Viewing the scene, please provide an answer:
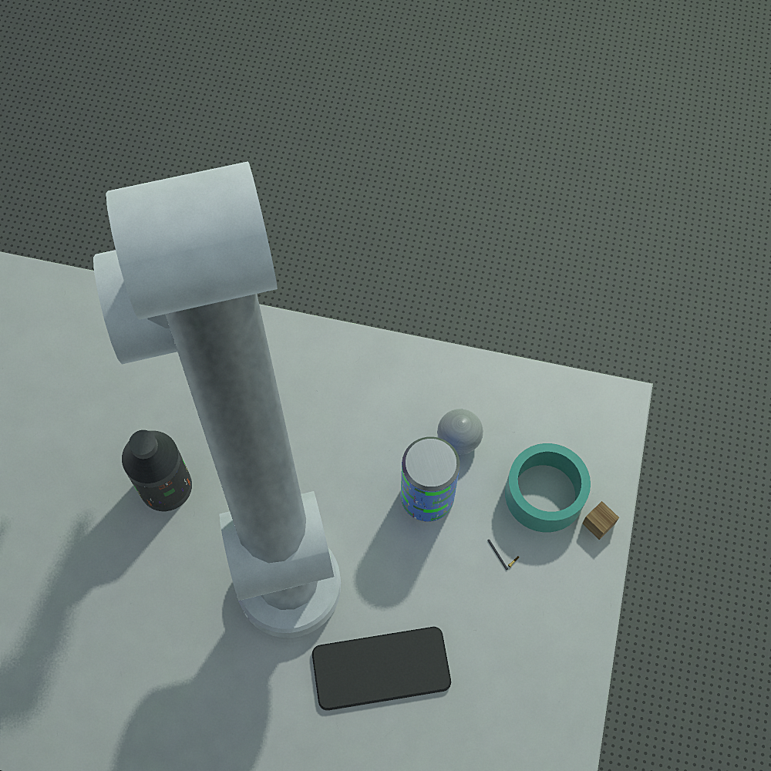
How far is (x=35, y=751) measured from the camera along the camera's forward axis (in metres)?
1.28

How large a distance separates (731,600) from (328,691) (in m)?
1.17

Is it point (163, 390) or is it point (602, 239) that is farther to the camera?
point (602, 239)

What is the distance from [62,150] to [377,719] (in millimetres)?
1791

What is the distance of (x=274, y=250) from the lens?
252.7 centimetres

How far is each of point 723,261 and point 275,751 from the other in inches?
65.44

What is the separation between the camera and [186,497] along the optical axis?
54.81 inches

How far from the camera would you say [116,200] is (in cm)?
77.9

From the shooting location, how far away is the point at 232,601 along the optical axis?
134.7 centimetres

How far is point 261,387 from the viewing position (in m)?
0.93

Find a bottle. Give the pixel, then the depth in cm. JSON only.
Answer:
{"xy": [156, 469], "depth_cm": 129.1}

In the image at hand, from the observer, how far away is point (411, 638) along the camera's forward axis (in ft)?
4.33

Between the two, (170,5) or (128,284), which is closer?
(128,284)

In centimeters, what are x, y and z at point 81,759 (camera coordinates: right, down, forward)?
(-34.1, 41.9, 127.4)

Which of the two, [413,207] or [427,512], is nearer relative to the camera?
[427,512]

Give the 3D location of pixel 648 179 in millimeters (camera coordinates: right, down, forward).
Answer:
(603, -472, 2606)

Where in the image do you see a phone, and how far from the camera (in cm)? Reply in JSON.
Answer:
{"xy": [381, 668], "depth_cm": 130.7}

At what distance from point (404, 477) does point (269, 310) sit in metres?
0.34

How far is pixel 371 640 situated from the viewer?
1320 mm
